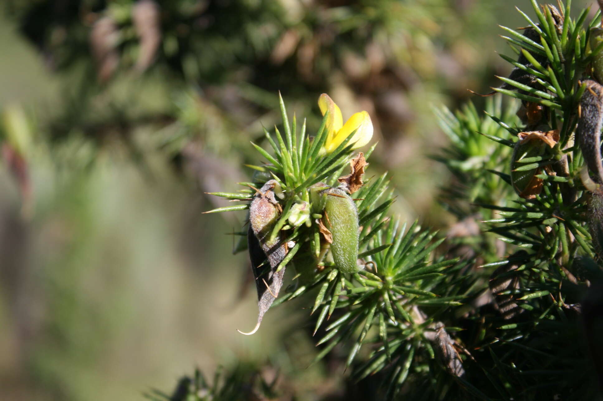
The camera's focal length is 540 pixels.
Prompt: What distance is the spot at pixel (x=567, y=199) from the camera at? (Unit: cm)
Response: It's roughly 7.5 cm from the lens.

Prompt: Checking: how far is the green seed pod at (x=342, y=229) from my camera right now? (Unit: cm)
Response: Roughly 6.6 cm.

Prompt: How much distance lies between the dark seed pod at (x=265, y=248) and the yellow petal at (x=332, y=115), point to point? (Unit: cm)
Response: Best guess: 2.1 cm.

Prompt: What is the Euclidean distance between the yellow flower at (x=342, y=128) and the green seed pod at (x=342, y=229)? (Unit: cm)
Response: Around 1.5 cm, point to point.

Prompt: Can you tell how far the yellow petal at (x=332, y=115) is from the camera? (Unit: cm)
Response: 7.4 cm or so.

